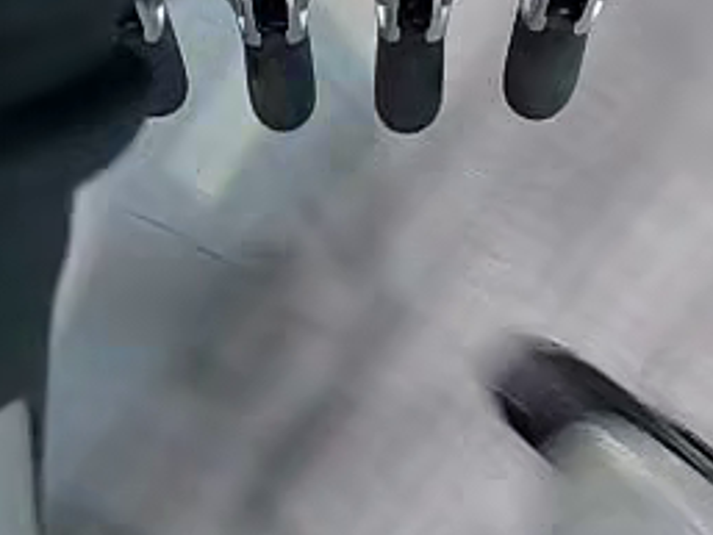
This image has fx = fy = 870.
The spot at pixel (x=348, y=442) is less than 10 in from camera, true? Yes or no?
no
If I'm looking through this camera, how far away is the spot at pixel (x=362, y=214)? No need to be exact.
approx. 24 in
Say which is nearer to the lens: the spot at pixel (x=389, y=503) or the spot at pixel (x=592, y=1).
the spot at pixel (x=592, y=1)
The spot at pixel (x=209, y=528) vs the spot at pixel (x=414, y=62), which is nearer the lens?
the spot at pixel (x=414, y=62)
